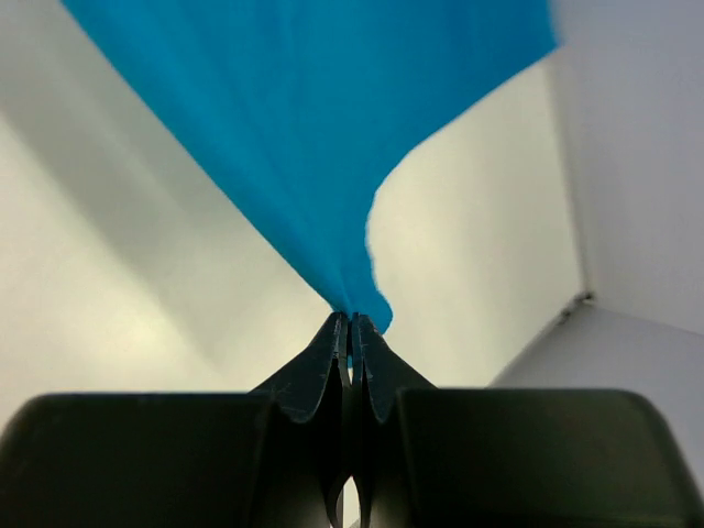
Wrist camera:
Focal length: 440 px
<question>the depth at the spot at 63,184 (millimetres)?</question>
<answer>Roughly 222 millimetres.</answer>
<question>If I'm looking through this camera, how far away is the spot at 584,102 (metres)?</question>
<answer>Maybe 0.421 metres.</answer>
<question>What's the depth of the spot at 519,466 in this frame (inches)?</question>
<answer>Around 1.2 inches.</answer>
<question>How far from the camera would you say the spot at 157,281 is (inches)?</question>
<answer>That's 10.1 inches.</answer>
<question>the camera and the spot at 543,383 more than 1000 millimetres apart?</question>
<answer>no</answer>
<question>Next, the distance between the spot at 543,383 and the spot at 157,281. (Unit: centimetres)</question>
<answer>approx 41.7 centimetres</answer>
